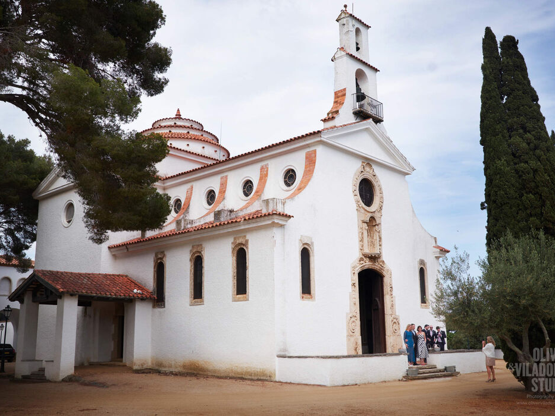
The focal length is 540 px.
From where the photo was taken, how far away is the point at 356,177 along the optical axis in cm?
2043

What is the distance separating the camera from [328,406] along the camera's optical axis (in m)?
11.3

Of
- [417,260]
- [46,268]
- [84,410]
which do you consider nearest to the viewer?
[84,410]

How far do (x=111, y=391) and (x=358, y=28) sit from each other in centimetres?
1772

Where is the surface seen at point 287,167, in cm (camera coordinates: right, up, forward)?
(37, 151, 1991)

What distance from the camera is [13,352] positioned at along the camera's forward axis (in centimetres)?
3274

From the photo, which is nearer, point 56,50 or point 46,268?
point 56,50

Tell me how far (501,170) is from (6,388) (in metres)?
15.8

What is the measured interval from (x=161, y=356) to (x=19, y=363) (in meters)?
4.90

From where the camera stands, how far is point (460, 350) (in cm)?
2047

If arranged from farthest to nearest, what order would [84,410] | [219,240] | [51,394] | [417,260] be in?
[417,260]
[219,240]
[51,394]
[84,410]

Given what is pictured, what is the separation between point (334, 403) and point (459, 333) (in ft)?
11.7

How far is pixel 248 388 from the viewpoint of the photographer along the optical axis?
1469 cm

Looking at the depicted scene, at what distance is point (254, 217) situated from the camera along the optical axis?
17.3m

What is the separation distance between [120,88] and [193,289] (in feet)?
28.9

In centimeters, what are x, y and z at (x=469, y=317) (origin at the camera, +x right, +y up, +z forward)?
(431, -245, 1208)

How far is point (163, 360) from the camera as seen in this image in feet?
66.2

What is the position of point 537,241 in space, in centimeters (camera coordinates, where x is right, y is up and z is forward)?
(627, -81, 1301)

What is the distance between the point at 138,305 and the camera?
20659mm

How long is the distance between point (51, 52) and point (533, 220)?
13.5 metres

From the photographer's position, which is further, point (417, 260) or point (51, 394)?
point (417, 260)

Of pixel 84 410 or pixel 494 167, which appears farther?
pixel 494 167

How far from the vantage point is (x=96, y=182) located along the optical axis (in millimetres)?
13190
